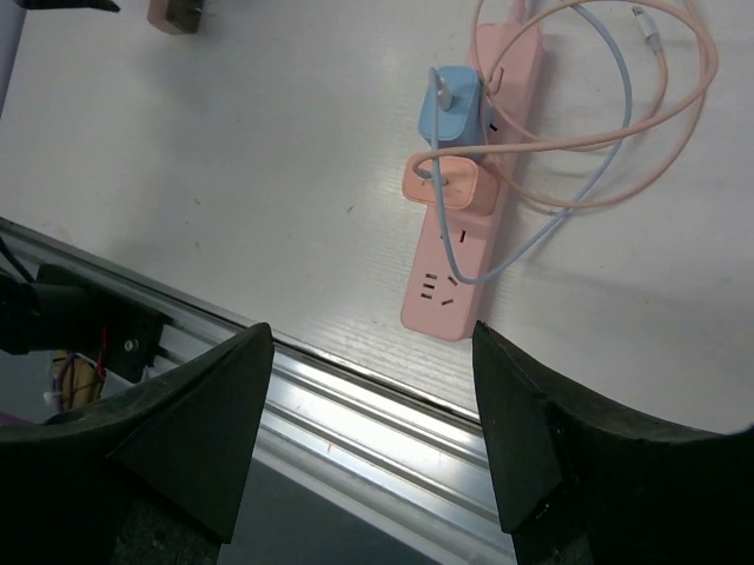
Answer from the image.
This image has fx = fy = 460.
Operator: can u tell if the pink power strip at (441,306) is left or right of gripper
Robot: right
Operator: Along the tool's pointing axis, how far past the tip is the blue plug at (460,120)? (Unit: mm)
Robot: 143mm
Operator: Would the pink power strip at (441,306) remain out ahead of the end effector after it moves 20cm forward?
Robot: no
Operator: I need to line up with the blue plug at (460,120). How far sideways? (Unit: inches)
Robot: right 1.7in
